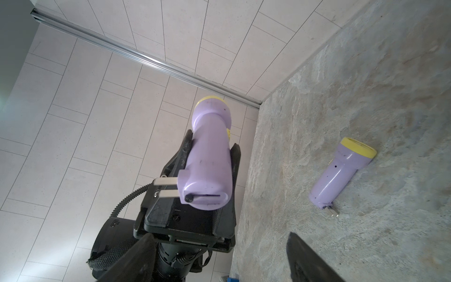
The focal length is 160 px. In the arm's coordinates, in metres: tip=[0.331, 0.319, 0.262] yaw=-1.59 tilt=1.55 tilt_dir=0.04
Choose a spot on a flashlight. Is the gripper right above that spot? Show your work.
Flashlight: at (210, 155)
Where the gripper would land: right of the image
Error right in the image ~ 0.016 m, ignoring height (the point only appears left of the landing spot because of the viewpoint)
Error up in the image ~ 0.056 m
Image right, in the arm's axes = (cos(yaw), sin(yaw)) = (cos(-1.59), sin(-1.59)) = (-0.019, -1.000)
Image up, in the arm's axes = (-sin(yaw), cos(yaw)) = (1.000, -0.019)
Move = error right * image right + error up * image up = 0.016 * (-0.019, -1.000) + 0.056 * (1.000, -0.019) = (0.056, -0.017) m
Target = tip + move = (0.331, 0.319) + (0.056, -0.017) = (0.387, 0.302) m
Length of the move = sqrt(0.056**2 + (-0.017)**2) = 0.059 m
Lined up (within 0.02 m)? 0.059 >= 0.02, so no
